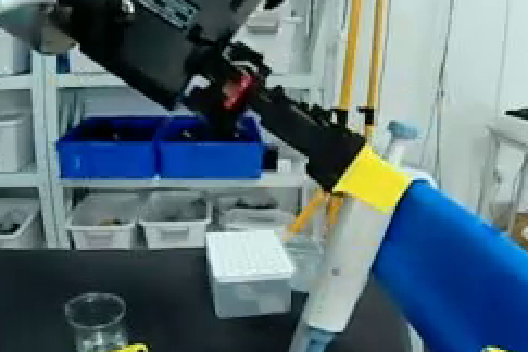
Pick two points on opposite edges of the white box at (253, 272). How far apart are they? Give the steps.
Actual size ~ 10.9 cm
Opposite edges: (209, 276), (294, 269)
Apparent size = sqrt((294 - 209)**2 + (276 - 269)**2) = 85 px
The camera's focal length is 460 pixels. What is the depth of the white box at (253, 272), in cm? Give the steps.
Distance from the camera = focal length * actual size / apparent size = 460 * 10.9 / 85 = 59.0 cm
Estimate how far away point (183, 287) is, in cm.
63.2
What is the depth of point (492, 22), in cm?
252.2
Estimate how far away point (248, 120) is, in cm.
220.8
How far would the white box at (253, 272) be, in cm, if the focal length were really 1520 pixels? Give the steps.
Distance from the camera = focal length * actual size / apparent size = 1520 * 10.9 / 85 = 194.9 cm
